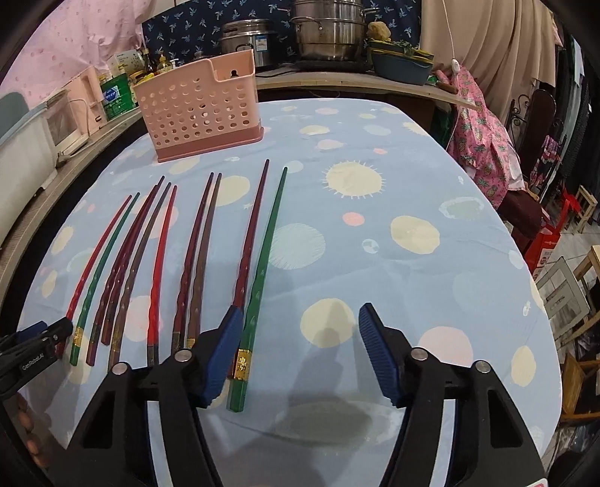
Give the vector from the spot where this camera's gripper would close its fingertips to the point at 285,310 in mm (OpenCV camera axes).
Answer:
(-11, 3, 22)

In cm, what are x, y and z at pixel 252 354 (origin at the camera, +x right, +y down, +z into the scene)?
(-3.0, 6.4, 13.3)

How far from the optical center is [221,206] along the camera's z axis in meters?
0.222

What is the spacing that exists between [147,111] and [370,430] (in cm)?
44.1

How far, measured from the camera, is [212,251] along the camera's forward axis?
0.615 ft

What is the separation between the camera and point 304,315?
148 millimetres

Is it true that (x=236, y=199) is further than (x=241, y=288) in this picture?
Yes

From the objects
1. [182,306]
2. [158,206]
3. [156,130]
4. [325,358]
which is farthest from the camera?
[156,130]

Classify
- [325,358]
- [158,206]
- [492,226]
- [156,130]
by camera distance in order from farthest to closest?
[156,130] → [158,206] → [492,226] → [325,358]

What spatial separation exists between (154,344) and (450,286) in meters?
0.224

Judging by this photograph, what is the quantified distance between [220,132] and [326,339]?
0.311 metres

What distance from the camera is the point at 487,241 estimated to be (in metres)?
0.174

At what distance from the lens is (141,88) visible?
211mm

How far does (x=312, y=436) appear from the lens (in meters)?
0.099

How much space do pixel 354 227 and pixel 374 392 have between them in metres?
0.130

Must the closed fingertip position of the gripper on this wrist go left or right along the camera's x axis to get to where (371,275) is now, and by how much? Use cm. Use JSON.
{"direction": "right", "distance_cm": 5.0}

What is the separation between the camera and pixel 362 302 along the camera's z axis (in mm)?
151

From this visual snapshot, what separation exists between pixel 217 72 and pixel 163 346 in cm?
36.8

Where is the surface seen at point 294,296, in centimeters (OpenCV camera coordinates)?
(-0.5, 3.1, 15.8)

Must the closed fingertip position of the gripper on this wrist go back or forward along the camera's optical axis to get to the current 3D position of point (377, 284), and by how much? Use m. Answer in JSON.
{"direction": "forward", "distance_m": 0.029}

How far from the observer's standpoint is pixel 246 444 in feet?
0.316

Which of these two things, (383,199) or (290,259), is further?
(383,199)

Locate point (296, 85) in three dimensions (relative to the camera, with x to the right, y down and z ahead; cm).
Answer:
(-1.4, -46.5, 53.2)

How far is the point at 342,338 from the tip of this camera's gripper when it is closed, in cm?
3.1

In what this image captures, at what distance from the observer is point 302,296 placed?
157mm

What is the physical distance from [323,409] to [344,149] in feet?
0.935

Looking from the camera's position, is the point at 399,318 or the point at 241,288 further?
the point at 241,288
